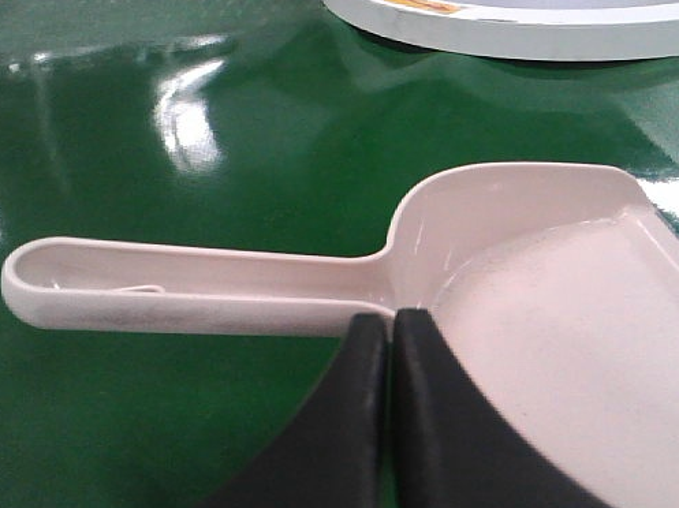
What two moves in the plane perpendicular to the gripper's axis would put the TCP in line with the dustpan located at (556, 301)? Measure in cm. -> 8.3 to the right, 9.3 down
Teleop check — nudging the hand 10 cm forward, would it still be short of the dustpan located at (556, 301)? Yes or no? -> Yes.
